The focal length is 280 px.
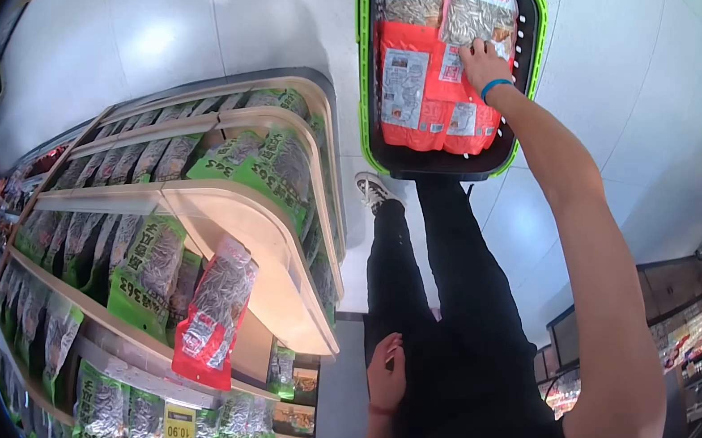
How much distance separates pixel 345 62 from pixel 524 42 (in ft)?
2.07

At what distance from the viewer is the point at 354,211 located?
56.05 inches

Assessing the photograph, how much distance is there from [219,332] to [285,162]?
0.37 meters

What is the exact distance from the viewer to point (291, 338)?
41.70 inches

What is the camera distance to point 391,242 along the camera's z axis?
3.109ft

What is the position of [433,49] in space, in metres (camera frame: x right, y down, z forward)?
(0.162, -0.351, 0.472)

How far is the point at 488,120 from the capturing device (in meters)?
0.57

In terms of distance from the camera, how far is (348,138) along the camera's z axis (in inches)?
45.31

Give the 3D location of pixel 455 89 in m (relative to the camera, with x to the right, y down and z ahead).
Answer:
(0.221, -0.282, 0.522)

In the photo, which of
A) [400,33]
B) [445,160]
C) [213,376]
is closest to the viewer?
[213,376]

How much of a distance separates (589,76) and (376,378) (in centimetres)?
121.9

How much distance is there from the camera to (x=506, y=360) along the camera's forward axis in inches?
15.67

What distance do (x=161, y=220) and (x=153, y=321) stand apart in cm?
19.7

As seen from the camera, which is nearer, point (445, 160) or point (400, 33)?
point (400, 33)

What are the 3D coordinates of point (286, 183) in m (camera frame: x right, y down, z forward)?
(-0.133, -0.072, 0.560)

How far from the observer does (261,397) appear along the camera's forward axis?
0.81m

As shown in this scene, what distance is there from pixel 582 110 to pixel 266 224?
120.7cm

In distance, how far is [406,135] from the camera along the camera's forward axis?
2.016ft

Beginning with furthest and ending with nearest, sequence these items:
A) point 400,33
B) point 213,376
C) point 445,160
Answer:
point 445,160, point 400,33, point 213,376

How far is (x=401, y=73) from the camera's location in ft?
1.78

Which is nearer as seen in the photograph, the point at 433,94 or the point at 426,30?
the point at 426,30

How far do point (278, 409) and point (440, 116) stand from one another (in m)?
2.48
